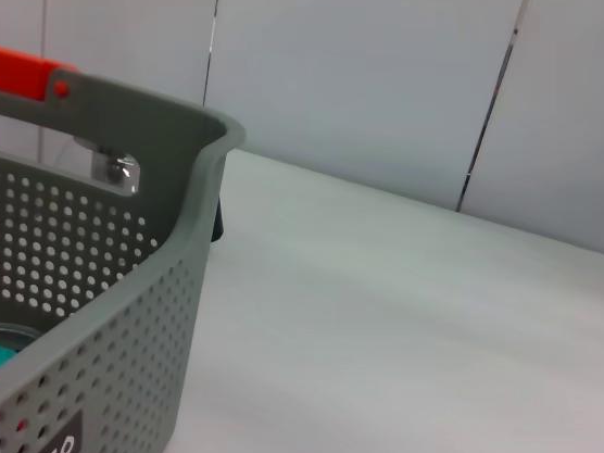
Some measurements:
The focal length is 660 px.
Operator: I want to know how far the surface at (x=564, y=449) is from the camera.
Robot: 18.2 inches
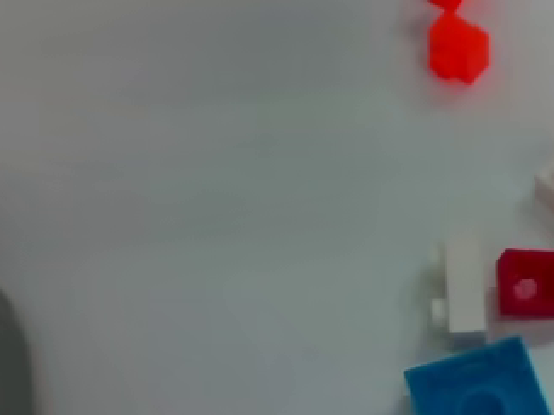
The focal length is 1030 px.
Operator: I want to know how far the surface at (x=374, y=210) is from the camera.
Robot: 11.6 inches
